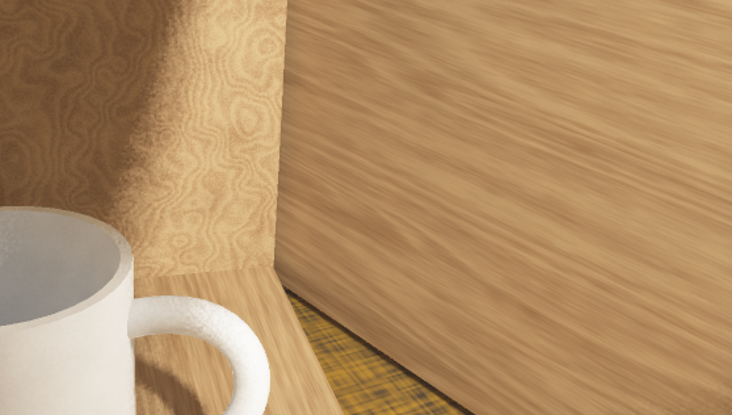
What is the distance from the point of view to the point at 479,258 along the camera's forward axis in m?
0.31

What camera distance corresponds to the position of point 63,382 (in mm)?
218

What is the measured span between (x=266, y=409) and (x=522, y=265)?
10.0 centimetres

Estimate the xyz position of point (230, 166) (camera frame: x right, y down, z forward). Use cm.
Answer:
(-5.6, -1.7, 37.5)

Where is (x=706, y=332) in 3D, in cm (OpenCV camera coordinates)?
(9.7, 3.6, 25.3)

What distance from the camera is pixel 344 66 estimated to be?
0.34m

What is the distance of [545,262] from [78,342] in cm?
14.7

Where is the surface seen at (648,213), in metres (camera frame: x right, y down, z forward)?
(0.082, 0.002, 0.258)

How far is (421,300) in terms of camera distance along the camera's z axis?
340 mm

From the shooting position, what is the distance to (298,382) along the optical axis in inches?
12.88

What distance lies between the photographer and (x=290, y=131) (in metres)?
0.38

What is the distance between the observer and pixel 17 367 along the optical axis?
209 millimetres

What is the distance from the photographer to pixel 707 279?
0.816 ft

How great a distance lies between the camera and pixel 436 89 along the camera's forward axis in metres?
0.31
